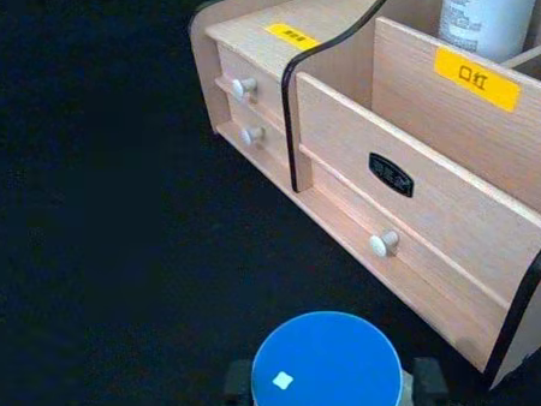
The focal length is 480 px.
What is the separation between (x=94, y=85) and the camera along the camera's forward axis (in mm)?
478

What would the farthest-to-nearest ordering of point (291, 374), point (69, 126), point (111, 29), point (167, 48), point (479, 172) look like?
1. point (111, 29)
2. point (167, 48)
3. point (69, 126)
4. point (479, 172)
5. point (291, 374)

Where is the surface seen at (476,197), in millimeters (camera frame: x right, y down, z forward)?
(80, -2, 177)

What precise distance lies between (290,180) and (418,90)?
4.09 inches

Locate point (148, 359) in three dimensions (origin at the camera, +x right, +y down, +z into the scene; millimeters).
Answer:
(-62, 80, 243)

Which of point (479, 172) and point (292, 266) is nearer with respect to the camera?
point (479, 172)

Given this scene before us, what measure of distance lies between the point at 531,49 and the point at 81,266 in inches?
11.10

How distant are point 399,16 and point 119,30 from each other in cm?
40.2

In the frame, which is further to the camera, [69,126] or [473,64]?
[69,126]

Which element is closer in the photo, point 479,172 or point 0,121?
point 479,172

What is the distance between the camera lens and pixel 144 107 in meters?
0.437

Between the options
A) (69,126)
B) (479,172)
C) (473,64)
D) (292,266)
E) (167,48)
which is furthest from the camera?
(167,48)

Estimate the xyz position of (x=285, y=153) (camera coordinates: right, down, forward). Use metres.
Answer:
(0.011, -0.033, 0.319)

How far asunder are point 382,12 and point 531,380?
210 mm

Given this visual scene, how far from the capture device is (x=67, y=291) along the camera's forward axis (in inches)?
11.20

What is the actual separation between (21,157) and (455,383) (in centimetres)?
36.0

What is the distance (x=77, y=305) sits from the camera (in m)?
0.276

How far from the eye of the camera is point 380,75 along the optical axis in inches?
11.22

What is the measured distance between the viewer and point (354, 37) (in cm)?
26.9

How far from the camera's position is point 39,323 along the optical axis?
26.9cm

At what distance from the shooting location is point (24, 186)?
0.366 m

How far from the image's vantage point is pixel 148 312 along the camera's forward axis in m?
0.266

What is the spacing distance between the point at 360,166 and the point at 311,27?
0.129 meters
